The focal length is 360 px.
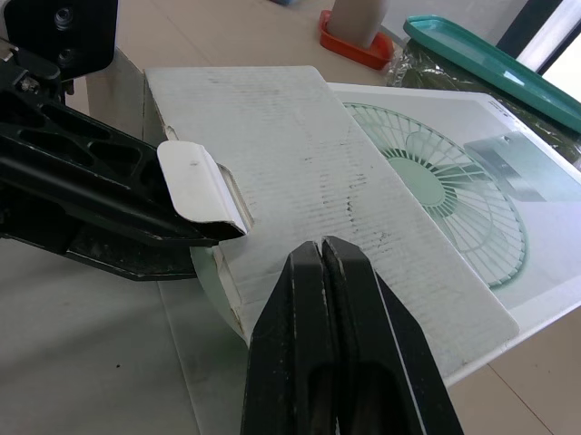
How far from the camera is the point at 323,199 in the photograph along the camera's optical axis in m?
0.13

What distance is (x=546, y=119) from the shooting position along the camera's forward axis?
1.050ft

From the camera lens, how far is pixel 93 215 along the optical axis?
0.08 metres

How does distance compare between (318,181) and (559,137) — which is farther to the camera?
(559,137)

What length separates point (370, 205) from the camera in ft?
0.44

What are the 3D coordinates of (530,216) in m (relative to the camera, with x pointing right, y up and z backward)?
(0.113, 0.002, -0.161)

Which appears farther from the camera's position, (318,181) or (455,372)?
(318,181)

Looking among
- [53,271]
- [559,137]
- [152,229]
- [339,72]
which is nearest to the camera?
[152,229]

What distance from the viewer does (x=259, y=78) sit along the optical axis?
16.3 cm

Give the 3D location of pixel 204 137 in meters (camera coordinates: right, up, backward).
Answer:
(-0.031, 0.031, -0.131)

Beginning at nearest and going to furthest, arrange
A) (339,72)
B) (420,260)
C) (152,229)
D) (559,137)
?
(152,229) → (420,260) → (559,137) → (339,72)

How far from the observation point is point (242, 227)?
10.5 cm

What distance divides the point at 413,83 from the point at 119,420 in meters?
0.39

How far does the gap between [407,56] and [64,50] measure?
35.8 centimetres

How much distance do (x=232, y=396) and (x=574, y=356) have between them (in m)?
0.22

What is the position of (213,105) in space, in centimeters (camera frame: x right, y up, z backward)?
(-3.0, 4.7, -14.2)

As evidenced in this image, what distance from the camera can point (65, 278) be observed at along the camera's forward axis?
0.15 metres

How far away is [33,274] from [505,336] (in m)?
0.18

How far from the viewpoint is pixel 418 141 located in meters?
0.17

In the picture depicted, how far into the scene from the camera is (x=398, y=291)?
11.2cm

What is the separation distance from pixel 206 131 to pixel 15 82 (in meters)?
0.06

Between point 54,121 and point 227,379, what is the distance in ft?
0.37

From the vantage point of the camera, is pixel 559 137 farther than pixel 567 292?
Yes
